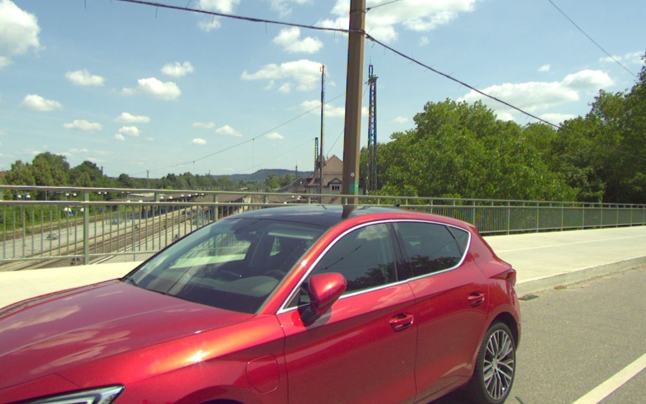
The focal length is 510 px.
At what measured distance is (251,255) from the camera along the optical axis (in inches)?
165

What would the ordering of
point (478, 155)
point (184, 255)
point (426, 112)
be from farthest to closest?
point (426, 112) → point (478, 155) → point (184, 255)

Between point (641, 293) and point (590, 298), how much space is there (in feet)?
4.19

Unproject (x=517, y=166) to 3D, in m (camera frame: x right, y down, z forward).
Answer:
(9.46, -1.68, 26.41)

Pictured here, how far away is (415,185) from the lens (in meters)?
27.0

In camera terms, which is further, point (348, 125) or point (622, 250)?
point (622, 250)

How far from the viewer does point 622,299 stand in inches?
341

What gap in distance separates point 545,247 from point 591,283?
14.4 feet

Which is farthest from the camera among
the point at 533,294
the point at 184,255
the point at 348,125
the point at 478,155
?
the point at 478,155

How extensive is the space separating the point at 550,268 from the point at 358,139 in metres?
5.41

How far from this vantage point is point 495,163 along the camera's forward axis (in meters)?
26.5

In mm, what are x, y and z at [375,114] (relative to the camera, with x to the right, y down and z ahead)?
(3993, -6633, 40840)

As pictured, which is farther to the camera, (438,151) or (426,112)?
(426,112)

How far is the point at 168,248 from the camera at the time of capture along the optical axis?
3.52 metres

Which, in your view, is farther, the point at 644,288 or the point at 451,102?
the point at 451,102

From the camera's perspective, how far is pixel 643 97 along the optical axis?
49409mm

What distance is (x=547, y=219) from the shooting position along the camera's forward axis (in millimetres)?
21667

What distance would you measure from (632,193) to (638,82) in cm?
1294

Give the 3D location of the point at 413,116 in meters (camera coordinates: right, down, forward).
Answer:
(13.06, -12.15, 77.13)

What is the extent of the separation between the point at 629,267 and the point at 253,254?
11.9 m

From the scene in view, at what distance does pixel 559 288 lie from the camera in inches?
383

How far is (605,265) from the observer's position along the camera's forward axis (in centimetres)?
1194

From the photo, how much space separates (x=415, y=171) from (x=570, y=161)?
27.8 m
